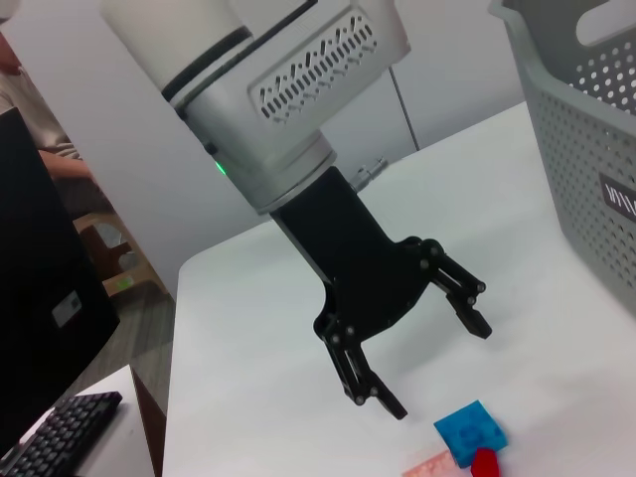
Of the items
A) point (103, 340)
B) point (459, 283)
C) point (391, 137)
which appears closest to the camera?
point (459, 283)

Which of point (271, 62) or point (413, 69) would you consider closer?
point (271, 62)

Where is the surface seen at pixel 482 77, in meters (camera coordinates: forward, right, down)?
(0.768, 0.200, -0.208)

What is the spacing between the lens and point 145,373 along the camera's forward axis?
196.9 cm

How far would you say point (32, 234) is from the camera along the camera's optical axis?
787 millimetres

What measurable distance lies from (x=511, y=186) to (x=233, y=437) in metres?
0.350

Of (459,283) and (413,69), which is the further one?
(413,69)

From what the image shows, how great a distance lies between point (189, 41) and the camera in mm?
285

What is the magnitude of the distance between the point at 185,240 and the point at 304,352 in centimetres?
37.2

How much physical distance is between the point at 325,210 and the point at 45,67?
523 mm

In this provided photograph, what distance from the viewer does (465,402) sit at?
39.0 cm

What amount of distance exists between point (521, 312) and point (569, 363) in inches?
2.47

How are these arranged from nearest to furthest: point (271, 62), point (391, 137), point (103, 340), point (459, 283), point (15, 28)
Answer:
1. point (271, 62)
2. point (459, 283)
3. point (15, 28)
4. point (391, 137)
5. point (103, 340)

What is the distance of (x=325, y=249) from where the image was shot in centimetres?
33.7

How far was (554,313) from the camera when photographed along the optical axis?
425 millimetres

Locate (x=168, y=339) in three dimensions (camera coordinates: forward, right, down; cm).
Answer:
(209.3, -53.8, 33.9)

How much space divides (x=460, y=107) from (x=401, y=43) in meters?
0.500

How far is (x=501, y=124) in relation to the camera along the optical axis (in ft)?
2.374

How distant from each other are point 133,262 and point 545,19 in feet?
7.711

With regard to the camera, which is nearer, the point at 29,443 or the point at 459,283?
the point at 459,283

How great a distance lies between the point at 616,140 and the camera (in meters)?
0.312

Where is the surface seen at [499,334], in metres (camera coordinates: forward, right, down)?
(0.430, 0.124, 0.066)

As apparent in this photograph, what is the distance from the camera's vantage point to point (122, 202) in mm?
787
